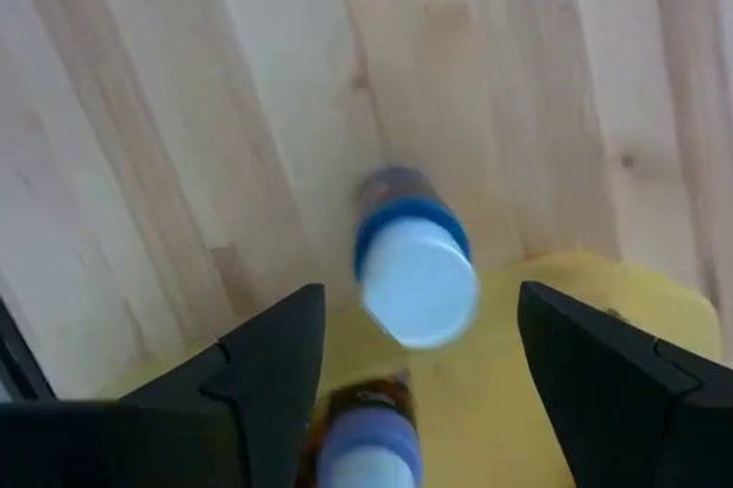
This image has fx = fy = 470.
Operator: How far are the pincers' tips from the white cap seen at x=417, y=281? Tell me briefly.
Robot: The white cap seen at x=417, y=281 is located 0.007 m from the end effector's fingertips.
